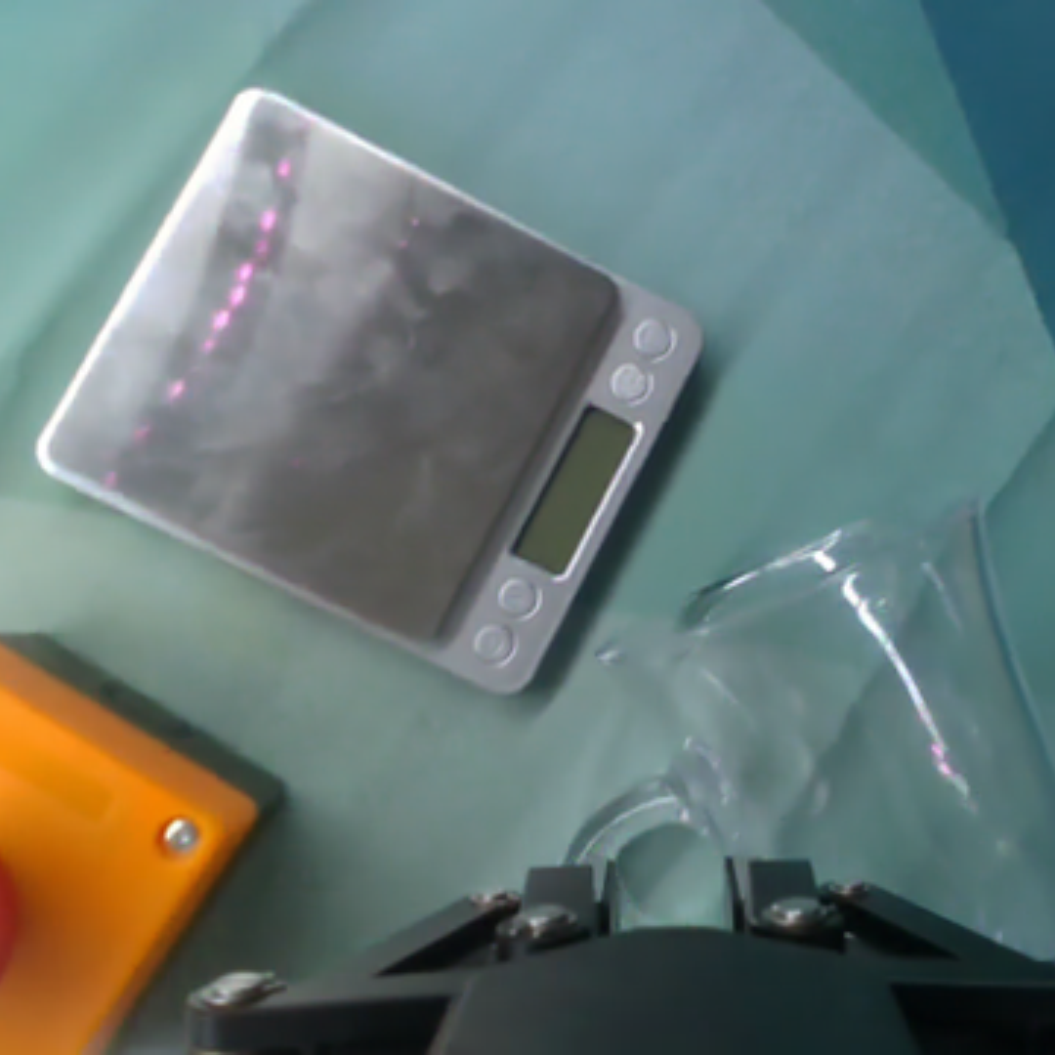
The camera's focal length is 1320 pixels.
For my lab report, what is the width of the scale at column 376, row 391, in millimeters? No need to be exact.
124
